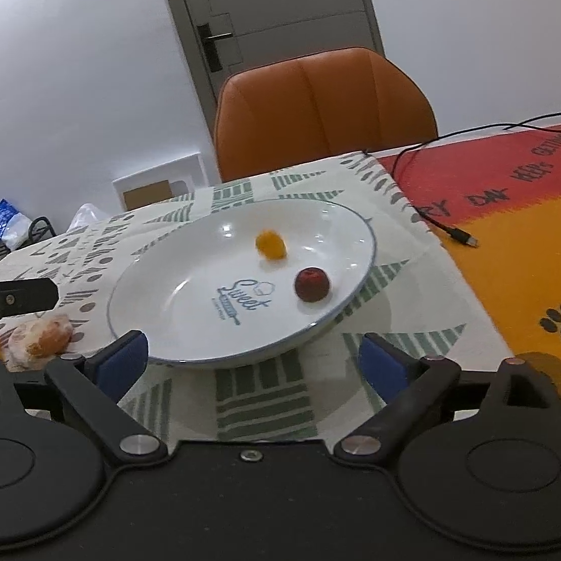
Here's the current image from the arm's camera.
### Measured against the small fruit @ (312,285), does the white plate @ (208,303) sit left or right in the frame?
Left

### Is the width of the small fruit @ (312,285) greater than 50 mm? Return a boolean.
False

